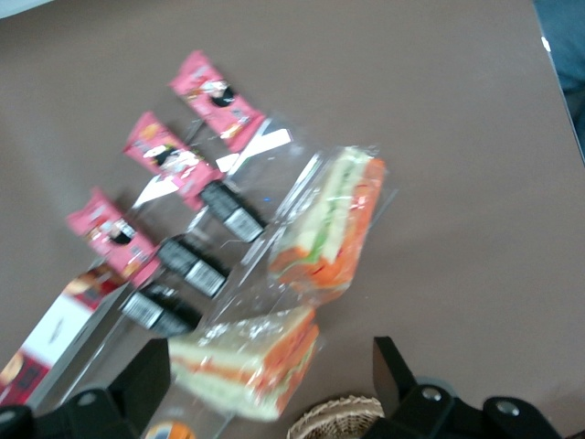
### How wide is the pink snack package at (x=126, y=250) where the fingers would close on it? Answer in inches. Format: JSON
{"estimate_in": 2.0}

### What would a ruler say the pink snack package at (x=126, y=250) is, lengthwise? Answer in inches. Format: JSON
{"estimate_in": 4.6}

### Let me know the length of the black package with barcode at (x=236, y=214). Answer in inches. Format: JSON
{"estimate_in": 2.8}

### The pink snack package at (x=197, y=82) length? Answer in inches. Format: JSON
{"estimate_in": 4.7}

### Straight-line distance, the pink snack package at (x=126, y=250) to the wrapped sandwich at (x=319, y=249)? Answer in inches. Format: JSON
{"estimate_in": 11.2}

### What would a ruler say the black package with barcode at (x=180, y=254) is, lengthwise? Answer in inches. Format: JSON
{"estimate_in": 2.8}

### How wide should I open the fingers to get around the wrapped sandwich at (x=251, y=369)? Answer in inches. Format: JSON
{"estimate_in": 5.0}

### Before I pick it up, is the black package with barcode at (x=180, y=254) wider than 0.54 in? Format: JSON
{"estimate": true}

